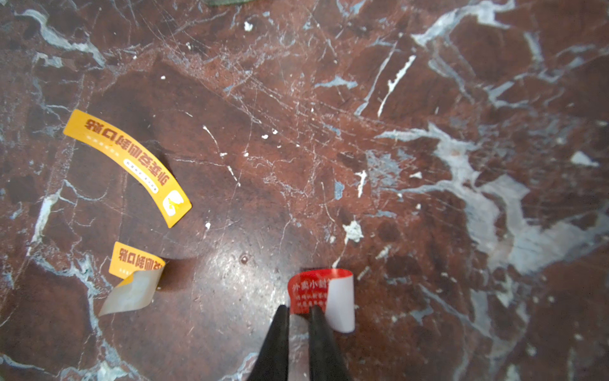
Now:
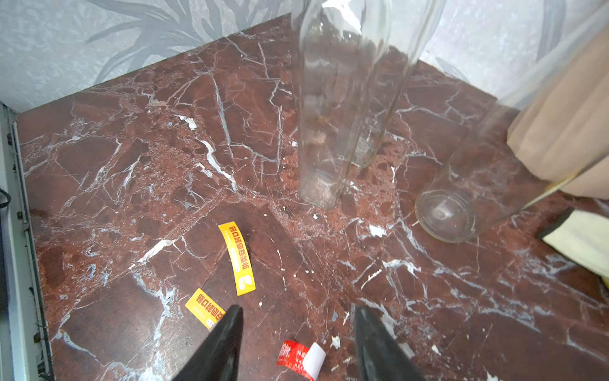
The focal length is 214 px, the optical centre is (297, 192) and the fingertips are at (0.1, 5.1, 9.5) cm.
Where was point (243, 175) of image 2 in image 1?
[104, 29]
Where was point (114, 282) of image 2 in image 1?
[20, 279]
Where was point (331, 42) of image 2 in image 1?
out of view
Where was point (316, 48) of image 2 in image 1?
out of view
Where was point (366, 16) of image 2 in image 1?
out of view
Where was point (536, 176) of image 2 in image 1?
out of view
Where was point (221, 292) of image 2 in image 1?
[147, 233]
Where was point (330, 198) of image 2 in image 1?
out of view
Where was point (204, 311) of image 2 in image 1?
[135, 269]
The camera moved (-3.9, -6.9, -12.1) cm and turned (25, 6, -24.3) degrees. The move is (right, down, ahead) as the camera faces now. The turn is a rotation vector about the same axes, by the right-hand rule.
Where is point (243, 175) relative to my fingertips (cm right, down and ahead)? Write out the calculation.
Match in image 1: (104, 29)
Lens distortion: small
Corrected for the turn = (104, 29) rotated by (-25, -6, 24.3) degrees = (171, 84)
Parallax in y = 84 - 175 = -91 px
Pixels from centre = 84 - 192 = -108 px
Depth = (focal length * move down - pixels from centre * move ahead) / parallax = (214 * (-6.9) - (-108) * (-12.1)) / (-91) = (-1476.6 - 1306.8) / (-91) = -2783.4 / (-91) = 30.6 cm
Right of the camera ~ -7.7 cm
Down from the camera ~ -2.2 cm
From the fingertips = (right, down, depth) - fingertips = (-7.7, -2.2, 30.6) - (0.1, 5.1, 9.5) = (-7.8, -7.3, 21.1) cm
Between the fingers? no
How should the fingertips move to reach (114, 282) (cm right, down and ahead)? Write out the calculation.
Match in image 1: (20, 279)
Lens distortion: small
Corrected for the turn = (20, 279) rotated by (-25, -6, 24.3) degrees = (-156, 245)
Parallax in x = -156 - 114 = -270 px
Pixels from centre = -156 - 297 = -453 px
Depth = (focal length * move right - pixels from centre * move ahead) / parallax = (214 * (-3.9) - (-453) * (-12.1)) / (-270) = (-834.6 - 5481.3) / (-270) = -6315.9 / (-270) = 23.4 cm
Right of the camera ~ -20.1 cm
Down from the camera ~ 9.2 cm
From the fingertips = (right, down, depth) - fingertips = (-20.1, 9.2, 23.4) - (0.1, 5.1, 9.5) = (-20.2, 4.1, 13.9) cm
Between the fingers? no
